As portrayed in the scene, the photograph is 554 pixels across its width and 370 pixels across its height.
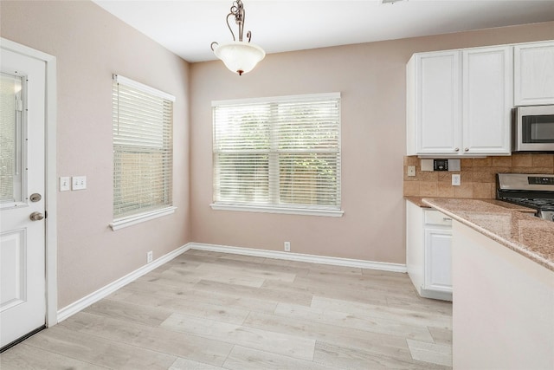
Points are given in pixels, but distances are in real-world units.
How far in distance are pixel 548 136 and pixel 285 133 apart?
2621 mm

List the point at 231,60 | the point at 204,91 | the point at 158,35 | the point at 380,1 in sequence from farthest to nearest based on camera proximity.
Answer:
1. the point at 204,91
2. the point at 158,35
3. the point at 380,1
4. the point at 231,60

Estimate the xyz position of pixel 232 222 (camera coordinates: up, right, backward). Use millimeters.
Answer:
(-535, -641, -3809)

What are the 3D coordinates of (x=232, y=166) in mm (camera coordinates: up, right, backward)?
(260, -637, -3785)

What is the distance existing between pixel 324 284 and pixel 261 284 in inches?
26.5

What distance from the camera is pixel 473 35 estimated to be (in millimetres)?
2916

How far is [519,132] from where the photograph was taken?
2.46 m

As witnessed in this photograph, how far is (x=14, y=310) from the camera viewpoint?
1.90m

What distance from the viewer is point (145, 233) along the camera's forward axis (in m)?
3.14

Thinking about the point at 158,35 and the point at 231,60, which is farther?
the point at 158,35

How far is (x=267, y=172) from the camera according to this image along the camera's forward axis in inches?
144

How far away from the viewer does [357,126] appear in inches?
129

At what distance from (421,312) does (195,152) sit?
335 cm

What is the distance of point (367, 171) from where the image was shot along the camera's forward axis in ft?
10.7

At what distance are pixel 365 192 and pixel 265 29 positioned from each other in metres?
2.21

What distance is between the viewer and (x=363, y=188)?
3287 mm

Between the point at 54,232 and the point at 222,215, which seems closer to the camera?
the point at 54,232

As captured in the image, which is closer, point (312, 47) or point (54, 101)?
point (54, 101)

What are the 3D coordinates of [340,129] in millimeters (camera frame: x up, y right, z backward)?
(695, 798, -3324)

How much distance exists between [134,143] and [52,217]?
1.13 metres

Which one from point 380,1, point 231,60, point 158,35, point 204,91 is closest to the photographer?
point 231,60

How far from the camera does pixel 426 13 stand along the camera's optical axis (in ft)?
8.52

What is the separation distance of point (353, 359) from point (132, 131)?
117 inches
